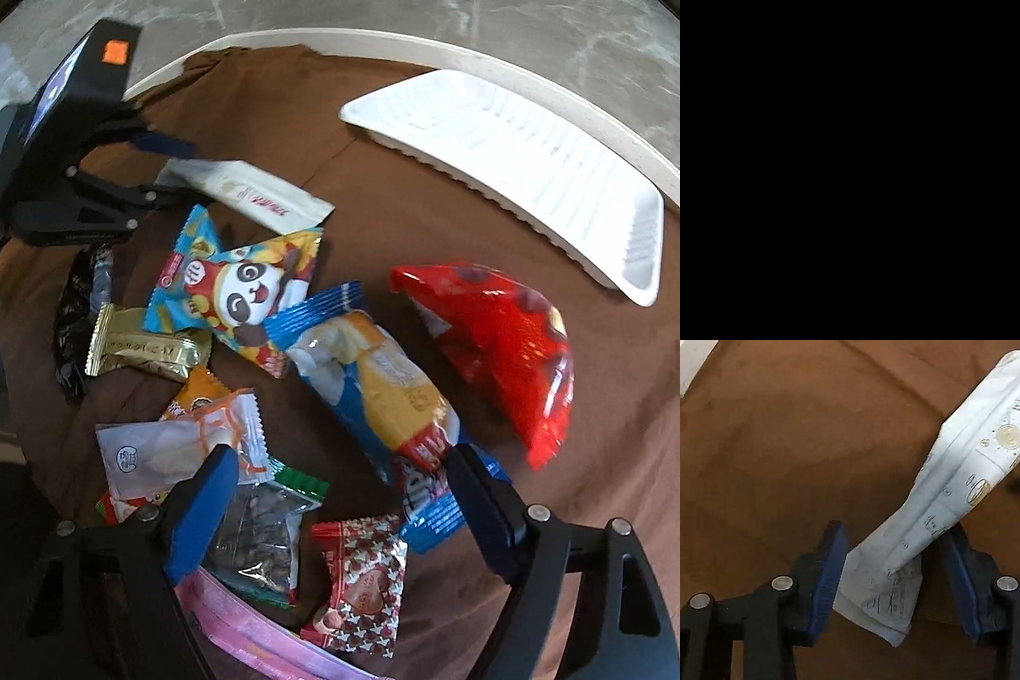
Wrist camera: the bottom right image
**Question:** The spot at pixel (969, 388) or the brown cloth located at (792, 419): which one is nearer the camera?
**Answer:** spot at pixel (969, 388)

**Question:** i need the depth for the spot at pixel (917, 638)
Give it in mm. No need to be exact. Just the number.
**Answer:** 113

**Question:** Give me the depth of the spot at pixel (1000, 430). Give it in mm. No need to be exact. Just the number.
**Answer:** 88

